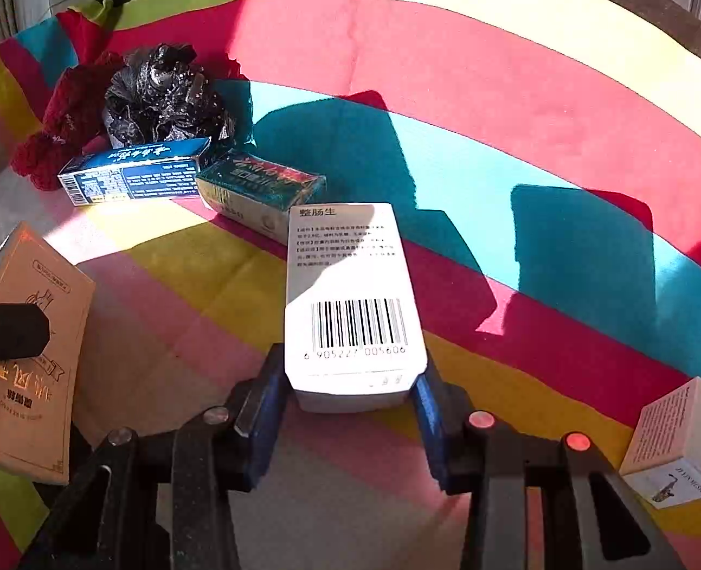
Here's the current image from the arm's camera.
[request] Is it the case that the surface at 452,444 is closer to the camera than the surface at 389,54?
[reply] Yes
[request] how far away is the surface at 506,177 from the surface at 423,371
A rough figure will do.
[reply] The actual distance between the surface at 423,371 and the surface at 506,177 is close to 12cm.
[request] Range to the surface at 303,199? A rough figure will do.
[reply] The distance between the lens and the surface at 303,199 is 18cm.
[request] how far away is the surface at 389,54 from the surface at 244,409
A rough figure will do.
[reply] A straight line from the surface at 244,409 to the surface at 389,54 would be 20cm long.
